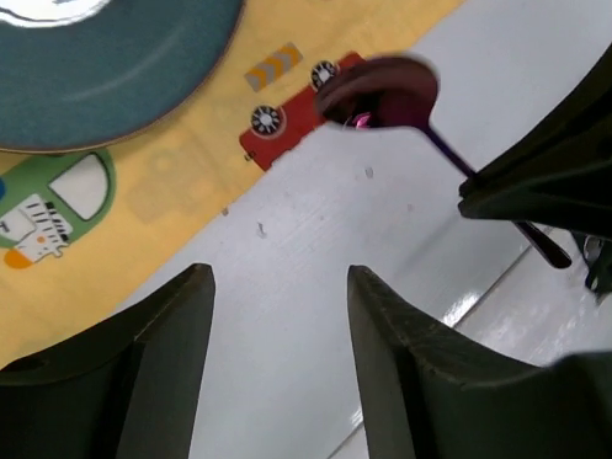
How far is the point at 276,385 located from the point at 33,375 in m? Digits only.
0.295

Relative to the camera, is the point at 373,219 nearer than the point at 65,374? (Y/N)
N

From the camera, how far is the point at 400,383 in m? Digits only.
0.074

